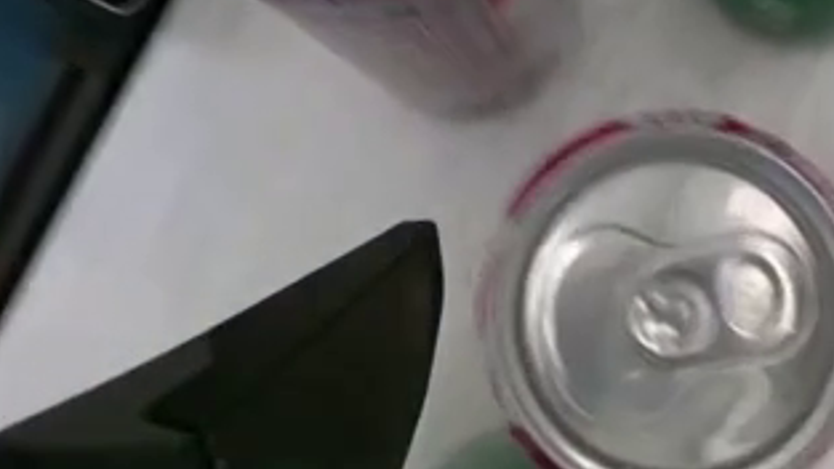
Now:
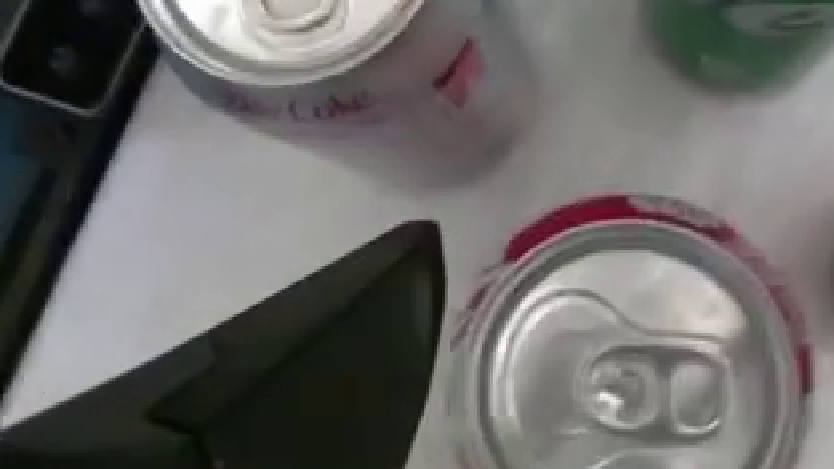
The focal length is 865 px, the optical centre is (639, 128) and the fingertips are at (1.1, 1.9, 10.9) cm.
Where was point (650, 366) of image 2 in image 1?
[704, 290]
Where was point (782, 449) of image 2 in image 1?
out of view
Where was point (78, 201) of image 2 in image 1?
[100, 109]
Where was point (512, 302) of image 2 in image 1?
[555, 217]
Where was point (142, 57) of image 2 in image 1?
out of view
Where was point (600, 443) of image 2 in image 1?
[648, 371]
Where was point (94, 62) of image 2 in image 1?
out of view
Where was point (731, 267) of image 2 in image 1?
[795, 183]
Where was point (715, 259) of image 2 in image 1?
[777, 174]
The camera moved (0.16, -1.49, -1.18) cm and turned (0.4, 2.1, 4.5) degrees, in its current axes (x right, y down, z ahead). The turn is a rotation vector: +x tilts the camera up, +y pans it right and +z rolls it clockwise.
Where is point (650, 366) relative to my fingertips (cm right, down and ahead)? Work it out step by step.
In image 1: (704, 290)
Lens distortion: small
With the camera's turn undone = (704, 290) rotated by (-0.4, -2.1, -4.5) degrees = (685, 292)
Disparity in y = 292 − 366 = -74 px
Pixels from centre = 292 − 128 = 164 px
Depth = (focal length × move down − pixels from centre × move ahead) ÷ disparity = (865 × (-1.49) − 164 × (-1.18)) ÷ (-74) = (-1288.85 − (-193.52)) ÷ (-74) = -1095.33 ÷ (-74) = 14.8 cm
Right of the camera = (x − centre x) × depth ÷ focal length = (650 − 639) × 14.8 ÷ 865 = 0.2 cm
Down from the camera = (y − centre y) × depth ÷ focal length = (366 − 128) × 14.8 ÷ 865 = 4.1 cm
From the fingertips = (right, down, depth) − fingertips = (0.2, 4.1, 14.8) − (1.1, 1.9, 10.9) = (-0.9, 2.2, 3.9) cm
Would closing now pinch that exact spot? no
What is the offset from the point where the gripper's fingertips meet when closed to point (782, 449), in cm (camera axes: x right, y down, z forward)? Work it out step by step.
In image 1: out of view, so can't triangulate
Depth ≈ 13.9 cm
Right of the camera = (x − centre x) × depth ÷ focal length = (782 − 639) × 13.9 ÷ 865 = 2.3 cm
Down from the camera = (y − centre y) × depth ÷ focal length = (449 − 128) × 13.9 ÷ 865 = 5.2 cm
From the fingertips = (right, down, depth) − fingertips = (2.3, 5.2, 13.9) − (1.1, 1.9, 10.9) = (1.2, 3.3, 3.0) cm
Would closing now pinch that exact spot? no
